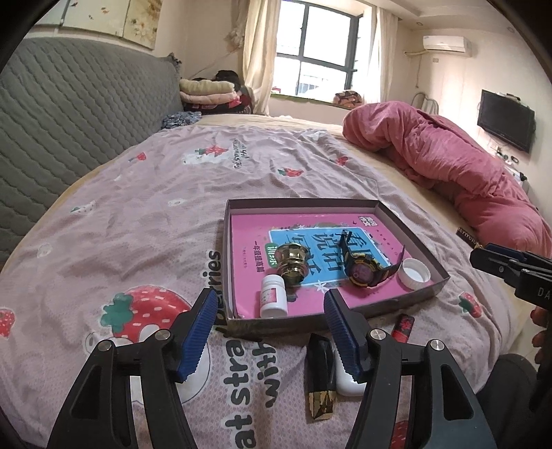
<question>Which has the lower depth value, the white cap or the red lighter?</question>
<answer>The red lighter</answer>
<question>What's the grasp width for the small white bottle?</question>
<answer>2.6 centimetres</answer>
<question>Distance from the shallow box tray at [388, 251] to the white cap at [414, 273]?</question>
<answer>6.3 centimetres</answer>
<question>Which of the brass knob or the shallow box tray is the shorter distance from the camera?</question>
<answer>The brass knob</answer>
